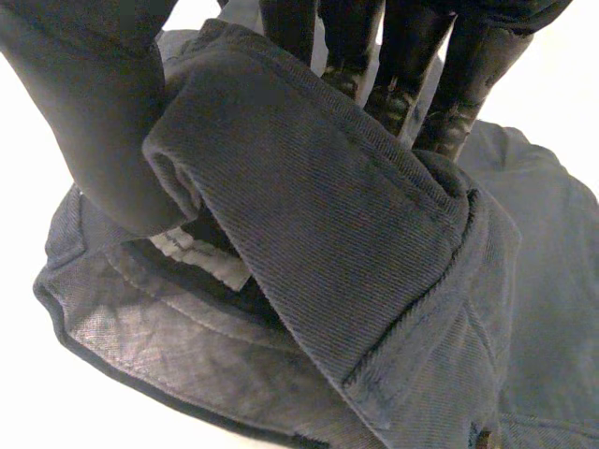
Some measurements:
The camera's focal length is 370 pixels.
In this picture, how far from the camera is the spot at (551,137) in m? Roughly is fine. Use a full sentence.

By my estimate, the spot at (551,137) is 0.58 m from the camera.

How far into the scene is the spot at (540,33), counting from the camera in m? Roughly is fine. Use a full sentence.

The distance from the camera to the spot at (540,33) is 0.58 m.

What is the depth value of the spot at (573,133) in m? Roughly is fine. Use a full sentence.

Seen from the camera, the spot at (573,133) lies at a depth of 0.59 m.

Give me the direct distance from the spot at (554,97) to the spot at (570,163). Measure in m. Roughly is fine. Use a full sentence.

The vector from the spot at (554,97) to the spot at (570,163) has a length of 0.13 m.

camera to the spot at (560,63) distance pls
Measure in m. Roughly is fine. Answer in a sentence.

The camera's distance to the spot at (560,63) comes out to 0.58 m.

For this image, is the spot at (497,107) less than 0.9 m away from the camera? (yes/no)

yes

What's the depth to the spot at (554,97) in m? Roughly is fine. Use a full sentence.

The estimated depth of the spot at (554,97) from the camera is 0.60 m.

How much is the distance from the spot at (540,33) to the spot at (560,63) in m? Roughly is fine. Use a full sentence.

The estimated distance from the spot at (560,63) to the spot at (540,33) is 0.06 m.

